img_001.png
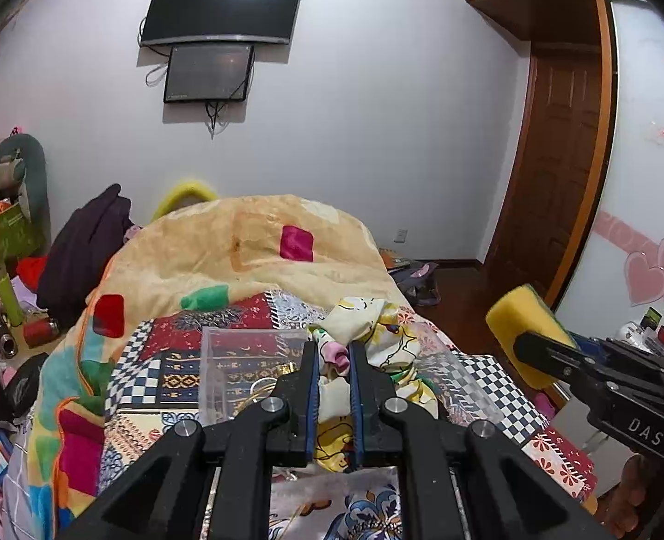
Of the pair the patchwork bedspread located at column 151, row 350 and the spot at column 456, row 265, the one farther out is the spot at column 456, row 265.
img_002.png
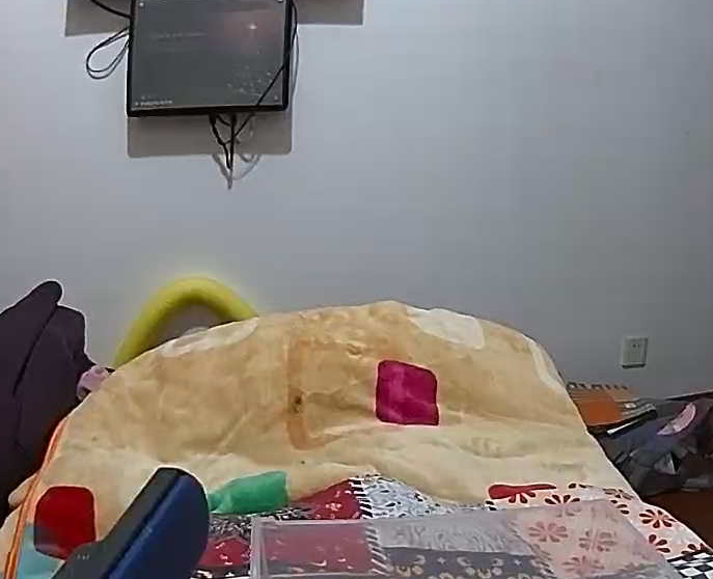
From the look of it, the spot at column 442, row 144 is 5.3 feet from the camera.
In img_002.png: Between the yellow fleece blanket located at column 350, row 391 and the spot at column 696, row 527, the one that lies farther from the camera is the spot at column 696, row 527.
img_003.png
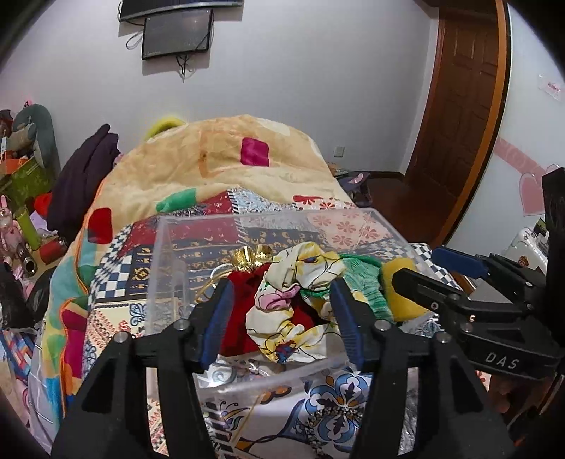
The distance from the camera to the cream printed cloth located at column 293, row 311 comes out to 0.5 feet.
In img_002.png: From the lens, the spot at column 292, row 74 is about 5.0 feet away.
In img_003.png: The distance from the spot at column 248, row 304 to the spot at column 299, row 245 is 0.2 feet.
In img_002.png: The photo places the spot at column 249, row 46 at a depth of 4.6 feet.
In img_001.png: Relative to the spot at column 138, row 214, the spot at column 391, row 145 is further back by 1.0 feet.
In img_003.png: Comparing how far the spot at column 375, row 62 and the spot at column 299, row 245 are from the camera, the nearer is the spot at column 299, row 245.
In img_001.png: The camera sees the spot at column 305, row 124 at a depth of 4.3 feet.
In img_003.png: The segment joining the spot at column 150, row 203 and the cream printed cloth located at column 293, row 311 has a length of 1.4 feet.
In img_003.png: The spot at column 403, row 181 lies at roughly 6.7 feet from the camera.
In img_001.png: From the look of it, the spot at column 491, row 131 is 5.4 feet from the camera.
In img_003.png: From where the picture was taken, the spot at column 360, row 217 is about 0.9 feet away.
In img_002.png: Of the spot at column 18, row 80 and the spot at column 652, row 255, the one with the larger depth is the spot at column 652, row 255.
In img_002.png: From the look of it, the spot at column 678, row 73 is 5.4 feet from the camera.
